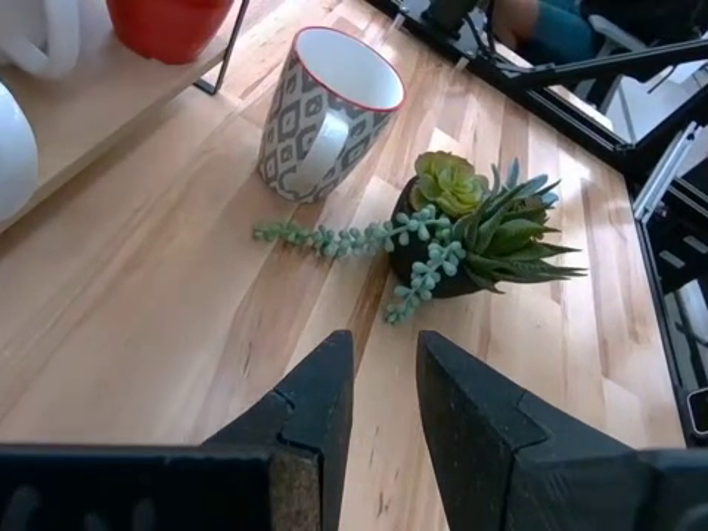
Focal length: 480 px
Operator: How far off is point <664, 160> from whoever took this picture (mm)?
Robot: Approximately 682 mm.
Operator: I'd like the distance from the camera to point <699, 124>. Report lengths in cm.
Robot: That's 67 cm.
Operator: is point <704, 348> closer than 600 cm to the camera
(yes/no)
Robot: yes
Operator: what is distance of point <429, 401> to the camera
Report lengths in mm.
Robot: About 93 mm from the camera.
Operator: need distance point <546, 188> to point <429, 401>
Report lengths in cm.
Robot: Estimated: 29 cm.
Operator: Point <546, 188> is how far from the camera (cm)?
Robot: Around 34 cm.
